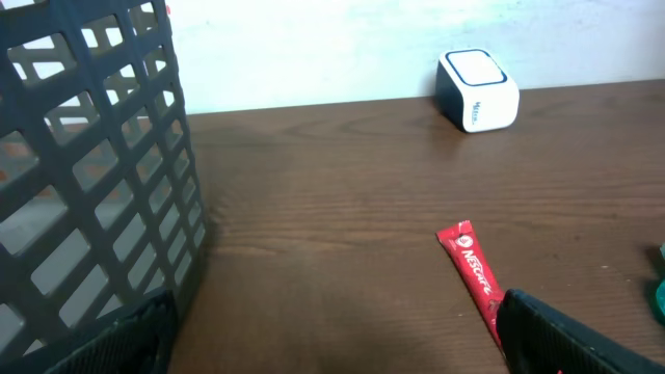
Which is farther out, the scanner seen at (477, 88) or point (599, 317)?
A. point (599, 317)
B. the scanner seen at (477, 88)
B.
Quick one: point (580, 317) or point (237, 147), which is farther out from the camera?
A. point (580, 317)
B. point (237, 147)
B.
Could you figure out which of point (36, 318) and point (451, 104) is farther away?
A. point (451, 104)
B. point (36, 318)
A.
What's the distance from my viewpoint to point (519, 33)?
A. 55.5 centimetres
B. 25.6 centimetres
A.
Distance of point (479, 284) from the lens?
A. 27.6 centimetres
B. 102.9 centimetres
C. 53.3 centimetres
A.
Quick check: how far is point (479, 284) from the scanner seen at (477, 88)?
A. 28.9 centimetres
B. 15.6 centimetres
A.
